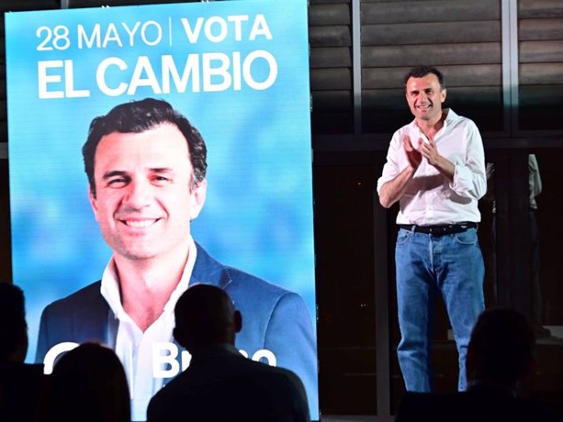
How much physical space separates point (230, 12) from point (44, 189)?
158 cm

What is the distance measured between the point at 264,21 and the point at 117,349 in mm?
2133

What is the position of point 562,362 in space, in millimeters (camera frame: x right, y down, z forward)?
(1772, 958, 13951)

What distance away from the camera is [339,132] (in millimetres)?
14070

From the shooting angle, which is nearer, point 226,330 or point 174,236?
point 226,330

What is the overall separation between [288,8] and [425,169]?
1284mm

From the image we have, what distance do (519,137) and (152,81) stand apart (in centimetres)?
230

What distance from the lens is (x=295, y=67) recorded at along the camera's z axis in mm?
13008

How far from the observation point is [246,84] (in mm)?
13094

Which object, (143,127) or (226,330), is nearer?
(226,330)

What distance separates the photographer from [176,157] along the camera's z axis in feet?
43.2

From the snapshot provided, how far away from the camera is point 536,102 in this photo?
44.9 ft

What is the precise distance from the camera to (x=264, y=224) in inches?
512

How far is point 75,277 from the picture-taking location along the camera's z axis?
1342cm

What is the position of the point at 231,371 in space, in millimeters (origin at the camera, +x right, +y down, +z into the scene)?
(-151, 488, 6742)

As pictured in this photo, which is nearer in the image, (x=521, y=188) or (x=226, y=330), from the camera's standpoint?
(x=226, y=330)

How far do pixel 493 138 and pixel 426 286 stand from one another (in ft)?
3.39

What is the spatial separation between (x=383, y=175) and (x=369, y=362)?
130 centimetres

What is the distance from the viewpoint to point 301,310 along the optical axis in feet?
42.2

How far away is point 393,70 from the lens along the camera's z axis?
547 inches

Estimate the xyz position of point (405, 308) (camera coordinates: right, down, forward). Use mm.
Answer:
(757, 598, 13523)
